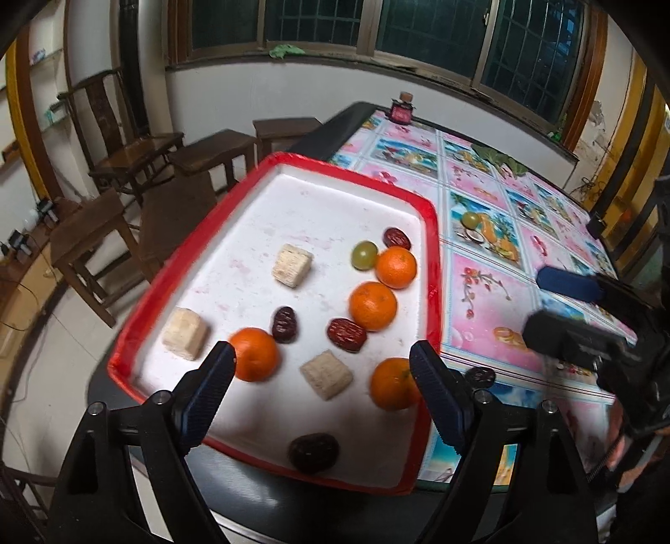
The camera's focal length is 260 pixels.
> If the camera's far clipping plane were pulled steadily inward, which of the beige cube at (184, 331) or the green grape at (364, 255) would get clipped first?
The green grape
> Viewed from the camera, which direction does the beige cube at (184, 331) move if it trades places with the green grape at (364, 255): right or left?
Right
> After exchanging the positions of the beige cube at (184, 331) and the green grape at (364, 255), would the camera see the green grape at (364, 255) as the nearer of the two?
Yes
